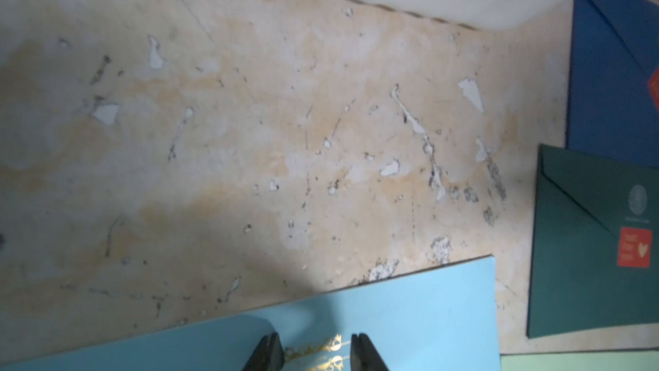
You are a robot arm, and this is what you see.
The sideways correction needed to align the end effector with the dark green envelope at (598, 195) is 165 mm right.
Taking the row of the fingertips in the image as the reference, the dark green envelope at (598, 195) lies above it.
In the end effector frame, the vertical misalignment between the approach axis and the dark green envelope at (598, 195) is 30 mm up.
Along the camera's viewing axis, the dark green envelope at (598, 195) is 142 mm out.
